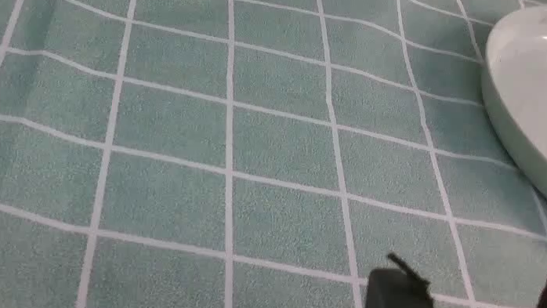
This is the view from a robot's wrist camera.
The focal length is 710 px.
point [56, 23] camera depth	27 cm.
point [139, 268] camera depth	22 cm.
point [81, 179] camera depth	23 cm.
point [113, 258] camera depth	21 cm.
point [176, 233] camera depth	23 cm.
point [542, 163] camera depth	31 cm.
